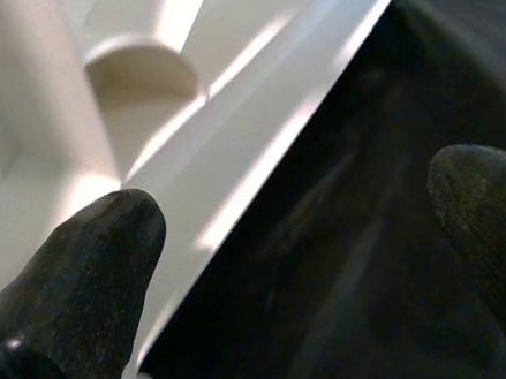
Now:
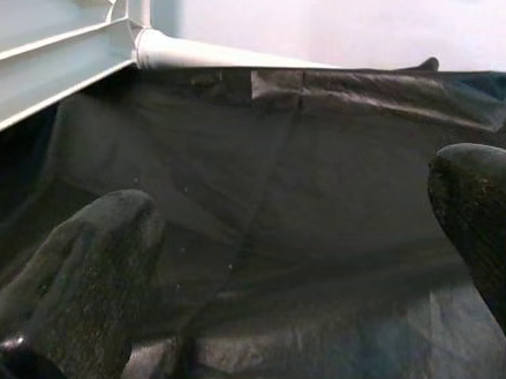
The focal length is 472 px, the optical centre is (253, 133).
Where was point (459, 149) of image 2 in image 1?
on the gripper
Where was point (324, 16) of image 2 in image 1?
out of view
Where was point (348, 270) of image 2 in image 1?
out of view
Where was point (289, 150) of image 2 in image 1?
out of view
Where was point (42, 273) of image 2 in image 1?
on the gripper
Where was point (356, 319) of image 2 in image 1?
out of view
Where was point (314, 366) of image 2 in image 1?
out of view
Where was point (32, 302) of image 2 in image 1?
on the gripper
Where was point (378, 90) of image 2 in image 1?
out of view
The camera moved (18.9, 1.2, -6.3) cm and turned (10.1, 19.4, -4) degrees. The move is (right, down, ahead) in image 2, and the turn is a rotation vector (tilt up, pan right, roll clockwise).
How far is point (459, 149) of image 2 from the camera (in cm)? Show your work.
Same point in image 1: it moves with the camera, so can't triangulate
Depth ≈ 9.4 cm
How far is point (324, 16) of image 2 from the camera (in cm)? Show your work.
Same point in image 1: out of view, so can't triangulate
Depth ≈ 63.9 cm
